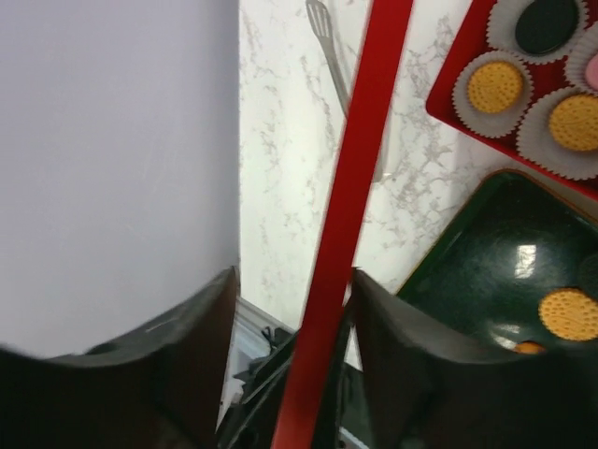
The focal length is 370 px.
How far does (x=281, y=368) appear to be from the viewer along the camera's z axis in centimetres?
19.7

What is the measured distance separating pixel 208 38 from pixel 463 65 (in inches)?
22.00

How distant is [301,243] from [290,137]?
0.182 m

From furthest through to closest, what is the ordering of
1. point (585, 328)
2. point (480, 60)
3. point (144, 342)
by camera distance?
point (480, 60)
point (585, 328)
point (144, 342)

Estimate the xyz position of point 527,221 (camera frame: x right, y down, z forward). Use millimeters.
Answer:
(226, -4, 355)

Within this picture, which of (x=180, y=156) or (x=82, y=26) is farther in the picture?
(x=180, y=156)

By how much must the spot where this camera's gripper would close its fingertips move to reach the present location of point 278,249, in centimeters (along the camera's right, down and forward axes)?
(-3.3, 2.4, 53.9)

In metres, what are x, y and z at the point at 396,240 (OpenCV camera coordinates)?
(0.131, 0.021, 0.482)

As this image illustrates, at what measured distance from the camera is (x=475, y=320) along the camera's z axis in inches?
16.05

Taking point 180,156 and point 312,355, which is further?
point 180,156

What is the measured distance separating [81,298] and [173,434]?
2.362 ft

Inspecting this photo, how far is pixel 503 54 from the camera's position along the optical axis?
1.101 ft

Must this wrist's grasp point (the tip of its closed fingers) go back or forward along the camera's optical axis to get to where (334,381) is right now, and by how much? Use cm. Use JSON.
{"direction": "forward", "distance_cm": 2.2}

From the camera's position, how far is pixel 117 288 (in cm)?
71.6

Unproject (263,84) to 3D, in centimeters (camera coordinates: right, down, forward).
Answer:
(-6.1, -25.6, 66.3)

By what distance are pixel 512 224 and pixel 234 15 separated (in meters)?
0.655

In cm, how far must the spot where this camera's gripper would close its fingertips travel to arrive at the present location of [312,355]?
3.9

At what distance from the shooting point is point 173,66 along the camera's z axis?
2.312 feet

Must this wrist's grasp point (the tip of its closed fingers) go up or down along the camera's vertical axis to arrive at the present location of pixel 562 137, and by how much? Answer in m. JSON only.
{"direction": "up", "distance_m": 0.097}

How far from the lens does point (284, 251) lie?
2.217 ft

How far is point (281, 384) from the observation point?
175 mm

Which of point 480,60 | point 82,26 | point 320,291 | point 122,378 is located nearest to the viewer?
point 122,378

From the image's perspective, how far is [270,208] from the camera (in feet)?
2.277

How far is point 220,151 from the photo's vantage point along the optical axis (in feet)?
2.628

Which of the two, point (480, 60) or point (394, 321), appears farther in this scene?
point (480, 60)

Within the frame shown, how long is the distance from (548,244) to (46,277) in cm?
74.1

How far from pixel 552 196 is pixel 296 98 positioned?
1.313ft
